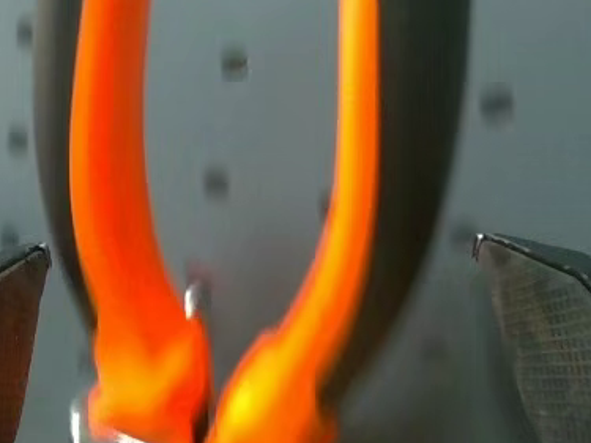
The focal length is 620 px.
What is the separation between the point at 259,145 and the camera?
0.118 metres

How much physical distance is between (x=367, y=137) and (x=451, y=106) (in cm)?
1.4

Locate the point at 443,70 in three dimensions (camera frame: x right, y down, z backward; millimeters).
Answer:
(17, -17, -73)

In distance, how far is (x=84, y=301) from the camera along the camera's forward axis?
86 millimetres

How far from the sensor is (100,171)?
0.249ft

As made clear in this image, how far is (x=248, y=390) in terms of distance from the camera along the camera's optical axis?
0.092 meters

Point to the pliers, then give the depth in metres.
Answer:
(136,256), 0.084 metres

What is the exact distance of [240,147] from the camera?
0.119 metres

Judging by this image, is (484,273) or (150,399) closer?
(150,399)

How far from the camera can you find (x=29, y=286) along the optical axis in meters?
0.086

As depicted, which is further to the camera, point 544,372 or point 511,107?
point 511,107

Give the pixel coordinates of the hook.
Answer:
(189, 300)

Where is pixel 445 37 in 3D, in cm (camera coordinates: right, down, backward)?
(1.6, -2.0, -7.1)

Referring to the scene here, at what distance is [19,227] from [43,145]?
0.211 ft

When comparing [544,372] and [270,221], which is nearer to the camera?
[544,372]

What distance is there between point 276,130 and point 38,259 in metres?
0.050

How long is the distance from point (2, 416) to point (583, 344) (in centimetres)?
7.4

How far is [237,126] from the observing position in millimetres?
119

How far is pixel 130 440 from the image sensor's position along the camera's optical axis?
0.293ft
